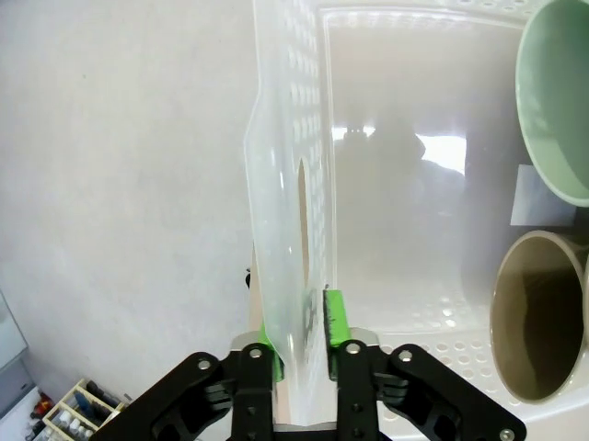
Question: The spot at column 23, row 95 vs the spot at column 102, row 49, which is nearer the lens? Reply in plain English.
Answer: The spot at column 102, row 49 sits closer.

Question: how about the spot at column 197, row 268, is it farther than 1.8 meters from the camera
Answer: no

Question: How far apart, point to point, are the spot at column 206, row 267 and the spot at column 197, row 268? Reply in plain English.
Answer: Estimated: 0.05 meters.

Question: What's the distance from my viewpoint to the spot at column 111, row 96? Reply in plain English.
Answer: Approximately 1.20 meters.

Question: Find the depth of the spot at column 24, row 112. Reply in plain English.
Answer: 1.38 meters or so.

